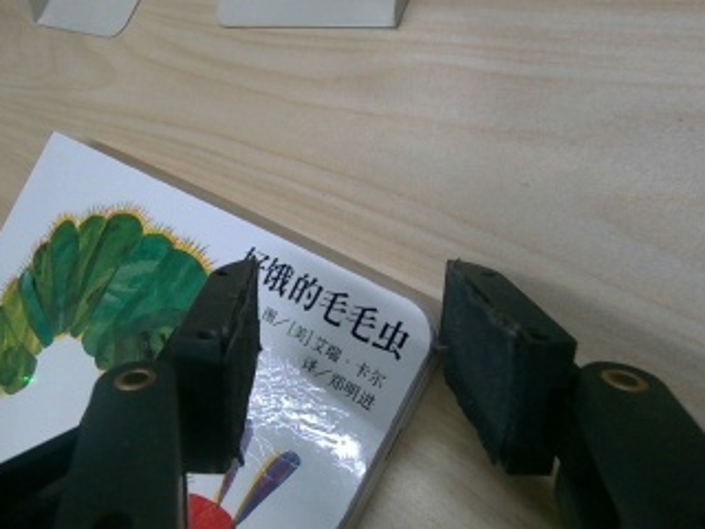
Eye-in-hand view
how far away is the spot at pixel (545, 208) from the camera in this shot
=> The depth is 4.6in.
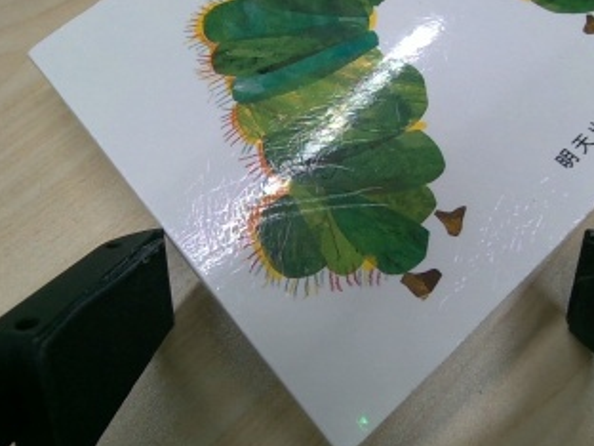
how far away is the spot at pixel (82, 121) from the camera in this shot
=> The depth is 3.9in.
